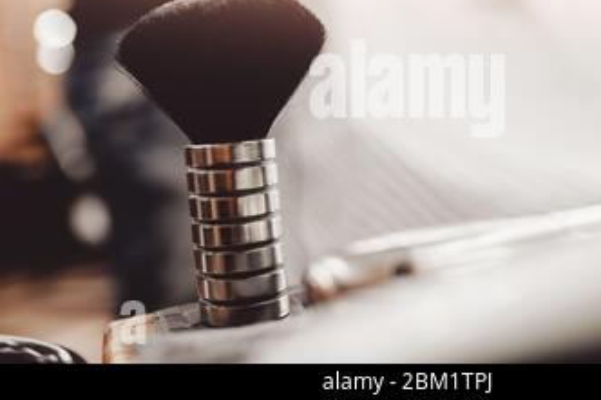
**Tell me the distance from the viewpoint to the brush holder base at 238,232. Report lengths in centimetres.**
approx. 61.6 cm

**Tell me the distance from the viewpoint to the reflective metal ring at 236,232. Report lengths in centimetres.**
approx. 61.6 cm

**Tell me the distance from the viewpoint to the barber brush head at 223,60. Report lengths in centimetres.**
approx. 63.1 cm

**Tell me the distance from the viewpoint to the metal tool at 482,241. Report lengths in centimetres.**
approx. 63.9 cm

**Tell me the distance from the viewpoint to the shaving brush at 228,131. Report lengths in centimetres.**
approx. 63.1 cm

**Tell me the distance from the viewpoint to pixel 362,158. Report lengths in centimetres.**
approx. 79.9 cm

